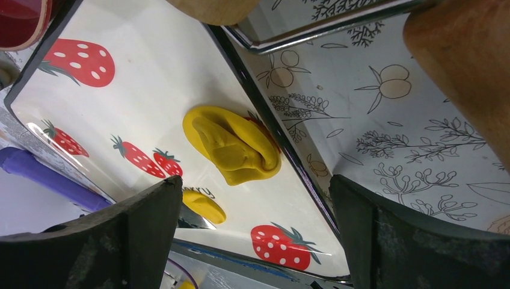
Question: How much jaw opening does the yellow dough at [231, 141] require?
Answer: approximately 1.2 inches

Question: Sanity check: how long is the yellow dough at [231, 141] really?
Answer: approximately 2.2 inches

